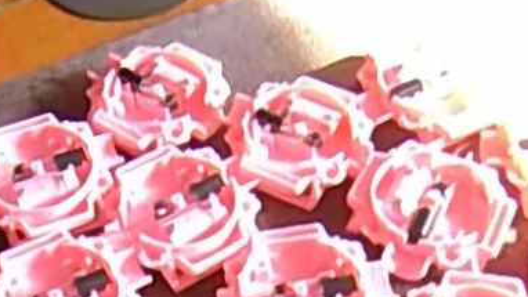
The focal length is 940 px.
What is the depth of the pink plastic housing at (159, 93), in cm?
36.8
